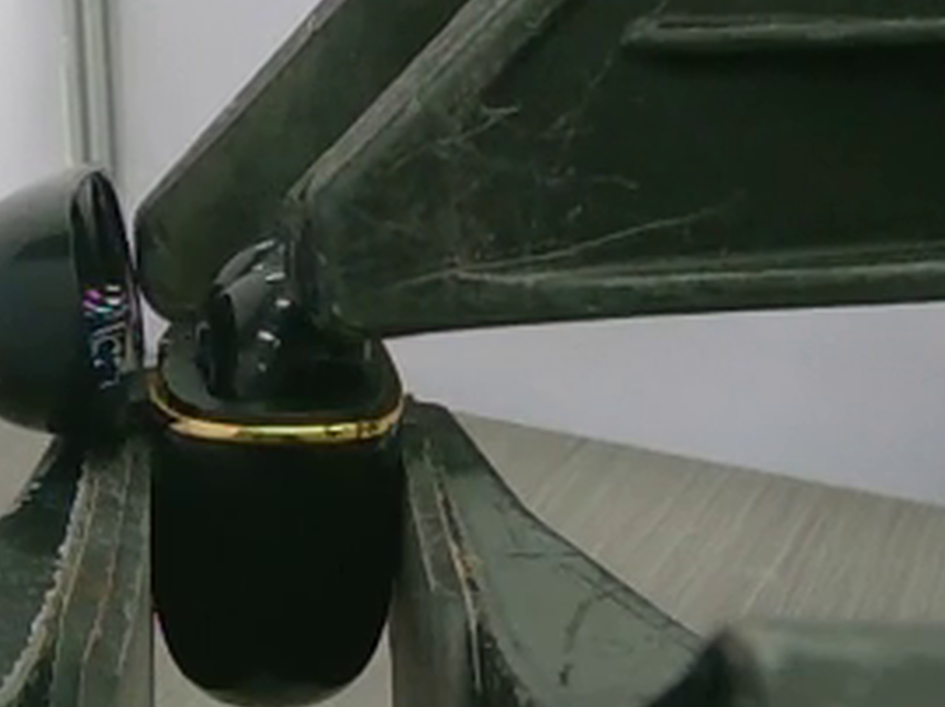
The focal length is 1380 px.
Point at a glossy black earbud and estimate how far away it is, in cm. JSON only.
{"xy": [40, 288], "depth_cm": 11.1}
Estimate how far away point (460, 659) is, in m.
0.081
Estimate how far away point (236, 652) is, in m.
0.117
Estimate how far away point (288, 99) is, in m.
0.165
